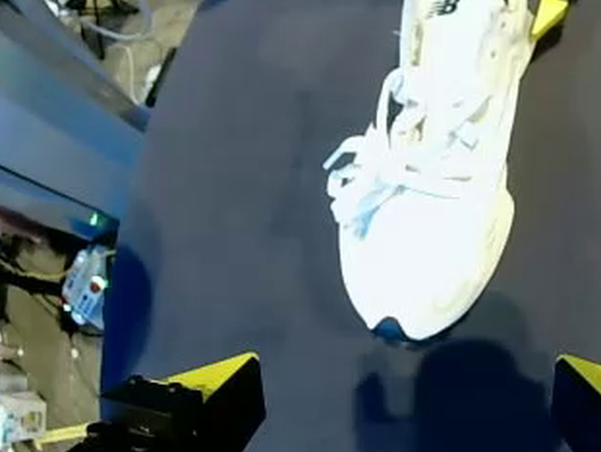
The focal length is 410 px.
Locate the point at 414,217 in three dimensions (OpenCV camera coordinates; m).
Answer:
(0.062, -0.005, 0.214)

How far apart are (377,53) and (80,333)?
64.81 inches

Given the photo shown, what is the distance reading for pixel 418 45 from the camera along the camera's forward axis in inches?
9.58

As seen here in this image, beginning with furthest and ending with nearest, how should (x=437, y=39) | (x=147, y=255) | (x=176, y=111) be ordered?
(x=176, y=111)
(x=147, y=255)
(x=437, y=39)

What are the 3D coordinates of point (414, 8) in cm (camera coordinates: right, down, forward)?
(7.1, -15.1, 24.5)

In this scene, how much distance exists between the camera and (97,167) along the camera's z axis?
2.251ft

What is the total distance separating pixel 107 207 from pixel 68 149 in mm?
173

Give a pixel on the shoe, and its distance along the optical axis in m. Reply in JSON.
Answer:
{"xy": [443, 147], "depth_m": 0.212}

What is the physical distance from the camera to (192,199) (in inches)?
14.52

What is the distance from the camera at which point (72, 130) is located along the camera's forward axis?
1.985ft

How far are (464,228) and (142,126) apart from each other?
723 millimetres

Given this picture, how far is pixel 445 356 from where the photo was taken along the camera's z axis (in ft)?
0.810

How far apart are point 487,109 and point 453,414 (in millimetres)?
199

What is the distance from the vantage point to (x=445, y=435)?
0.234 metres

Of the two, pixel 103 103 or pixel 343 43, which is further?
pixel 103 103

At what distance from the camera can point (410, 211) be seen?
0.216m

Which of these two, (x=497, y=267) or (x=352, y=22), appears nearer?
(x=497, y=267)

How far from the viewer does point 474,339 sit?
0.793 ft
